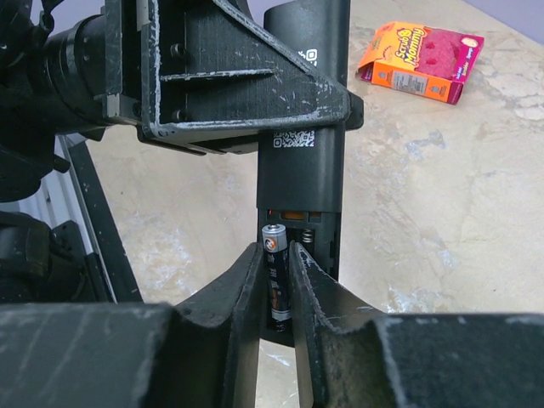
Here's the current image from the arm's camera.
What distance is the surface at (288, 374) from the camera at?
I'd estimate 364 mm.

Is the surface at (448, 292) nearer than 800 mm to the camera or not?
Yep

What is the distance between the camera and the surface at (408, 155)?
The depth is 462 mm.

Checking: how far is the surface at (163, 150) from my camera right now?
Approximately 540 mm.

